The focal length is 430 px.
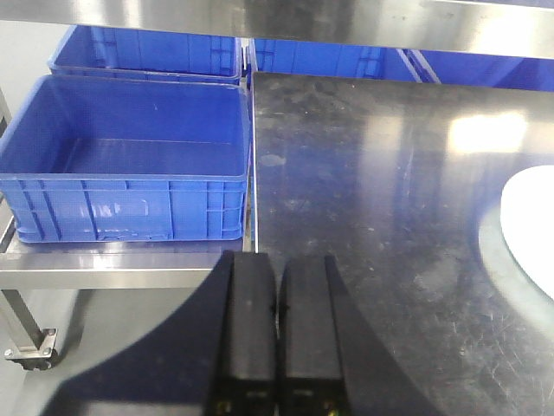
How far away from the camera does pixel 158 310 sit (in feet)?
3.701

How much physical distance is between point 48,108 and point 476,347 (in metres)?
0.887

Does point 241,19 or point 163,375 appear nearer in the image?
point 163,375

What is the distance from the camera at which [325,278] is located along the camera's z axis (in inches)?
4.25

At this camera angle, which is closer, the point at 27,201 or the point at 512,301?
the point at 512,301

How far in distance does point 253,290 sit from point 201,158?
90.4 cm

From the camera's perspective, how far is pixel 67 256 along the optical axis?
75.6cm

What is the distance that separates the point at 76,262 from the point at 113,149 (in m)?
0.322

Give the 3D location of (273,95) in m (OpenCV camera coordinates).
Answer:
(0.005, -0.104, 0.488)

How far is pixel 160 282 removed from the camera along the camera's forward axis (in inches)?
30.49

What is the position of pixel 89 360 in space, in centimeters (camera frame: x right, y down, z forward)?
(-42.2, 40.8, 102.1)

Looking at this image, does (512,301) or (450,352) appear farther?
(512,301)

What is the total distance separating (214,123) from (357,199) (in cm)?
68.2

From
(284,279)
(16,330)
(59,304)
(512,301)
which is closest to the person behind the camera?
(284,279)

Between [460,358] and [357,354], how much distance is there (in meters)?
0.235

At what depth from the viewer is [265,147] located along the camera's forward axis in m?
0.417

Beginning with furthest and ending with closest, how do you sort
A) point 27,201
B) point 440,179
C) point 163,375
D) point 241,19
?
point 27,201
point 241,19
point 440,179
point 163,375

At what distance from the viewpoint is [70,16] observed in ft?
1.467

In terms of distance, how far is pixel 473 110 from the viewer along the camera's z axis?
50.4 cm

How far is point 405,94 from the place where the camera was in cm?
51.8

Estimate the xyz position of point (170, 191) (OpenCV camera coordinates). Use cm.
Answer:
(-16.6, 0.7, 72.4)

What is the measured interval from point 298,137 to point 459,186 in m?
0.159

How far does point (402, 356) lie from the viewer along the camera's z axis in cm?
27.4
